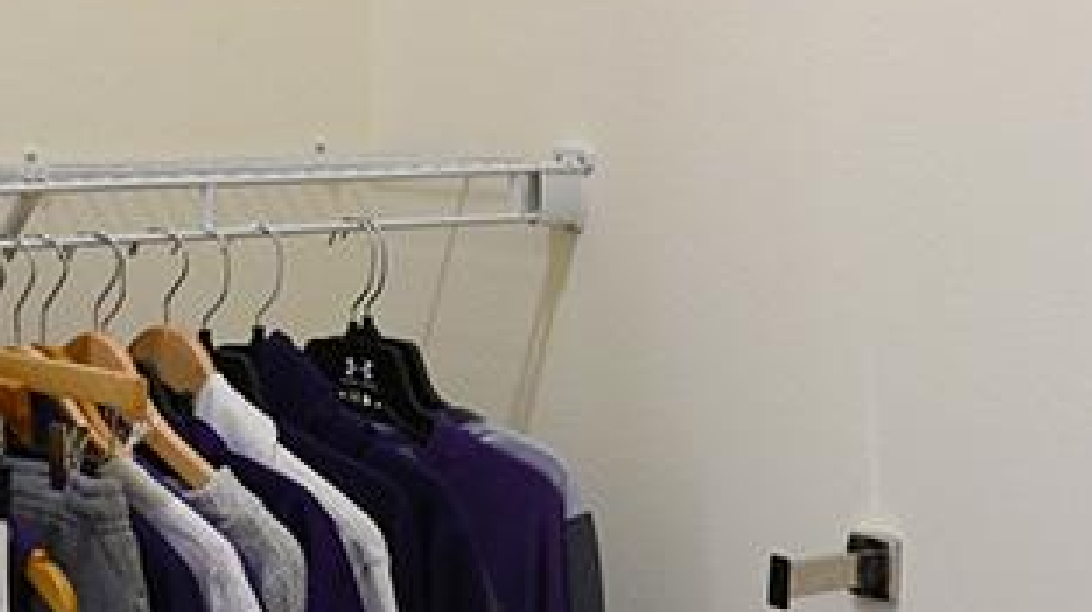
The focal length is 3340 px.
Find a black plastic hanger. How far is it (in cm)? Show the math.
Location: (372, 358)
Opposite edges: (362, 218), (404, 431)
Apparent span = √((404 − 362)² + (431 − 218)²) = 217 px
Real span ≈ 24.0 cm
Distance from the camera = focal length × real span ÷ apparent span = 3340 × 24.0 ÷ 217 = 369.4 cm
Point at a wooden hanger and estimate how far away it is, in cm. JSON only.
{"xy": [8, 365], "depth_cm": 335.3}
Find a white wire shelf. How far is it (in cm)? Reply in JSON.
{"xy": [166, 176], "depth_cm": 354.7}
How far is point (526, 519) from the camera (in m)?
3.523
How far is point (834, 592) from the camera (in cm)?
351.2
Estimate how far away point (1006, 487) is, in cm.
332.3
